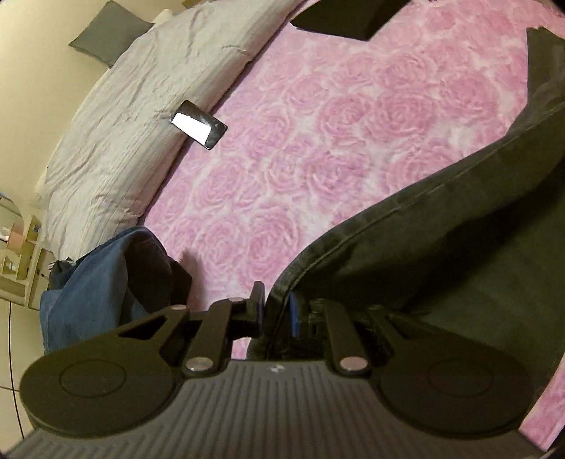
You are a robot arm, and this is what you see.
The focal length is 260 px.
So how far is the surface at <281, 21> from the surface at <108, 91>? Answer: roughly 94 cm
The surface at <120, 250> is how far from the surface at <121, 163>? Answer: roughly 39 cm
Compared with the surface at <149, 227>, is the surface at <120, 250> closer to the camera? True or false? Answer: true
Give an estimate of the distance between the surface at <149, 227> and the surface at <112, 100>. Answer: roughly 84 cm
